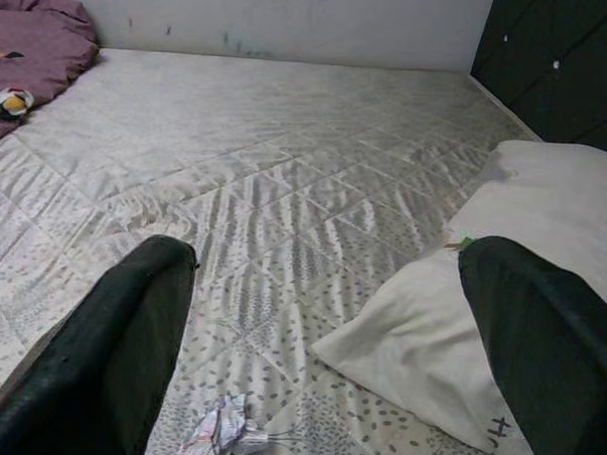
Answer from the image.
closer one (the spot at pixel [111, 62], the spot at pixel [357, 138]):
spot at pixel [357, 138]
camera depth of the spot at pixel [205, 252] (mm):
613
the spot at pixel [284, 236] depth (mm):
657
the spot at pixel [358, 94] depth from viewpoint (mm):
1155
